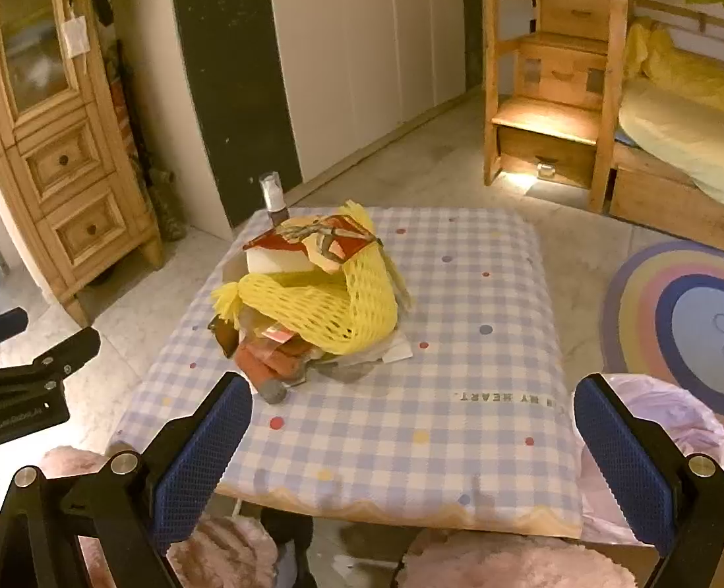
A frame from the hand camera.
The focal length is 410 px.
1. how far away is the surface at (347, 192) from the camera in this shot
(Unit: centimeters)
163.9 cm
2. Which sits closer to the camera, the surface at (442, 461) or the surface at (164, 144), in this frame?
the surface at (442, 461)
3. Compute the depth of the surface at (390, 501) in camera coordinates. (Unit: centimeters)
30.6 cm
